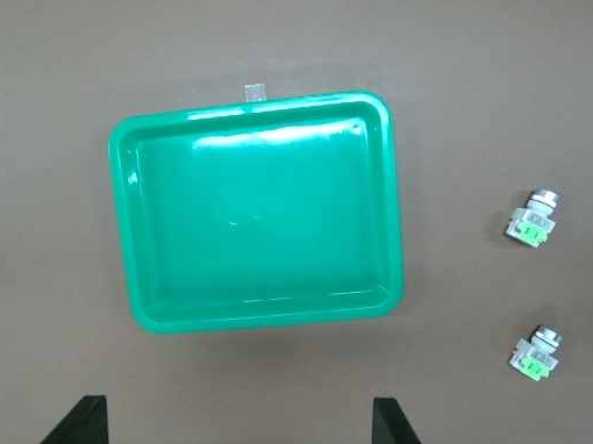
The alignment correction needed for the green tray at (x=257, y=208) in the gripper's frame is 1 cm left and 6 cm up.
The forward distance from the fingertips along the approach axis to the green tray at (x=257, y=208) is 40 cm.
